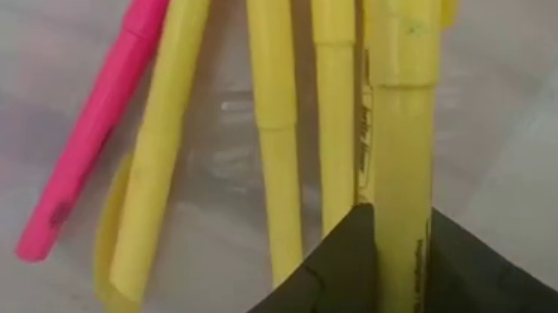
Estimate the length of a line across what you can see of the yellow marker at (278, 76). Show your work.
Real size ≈ 1.1 cm
Edges: (253, 78), (293, 75)
Apparent size = √((293 - 253)² + (78 - 75)²) = 40 px
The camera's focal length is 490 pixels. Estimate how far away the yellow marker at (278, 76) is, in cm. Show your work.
Distance from the camera = focal length · real size / apparent size = 490 · 1.1 / 40 = 13.5 cm
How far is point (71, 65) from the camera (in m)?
0.149
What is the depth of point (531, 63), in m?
0.153
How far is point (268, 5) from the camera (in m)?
0.131
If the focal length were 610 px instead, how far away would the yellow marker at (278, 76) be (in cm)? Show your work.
Distance from the camera = focal length · real size / apparent size = 610 · 1.1 / 40 = 16.8 cm
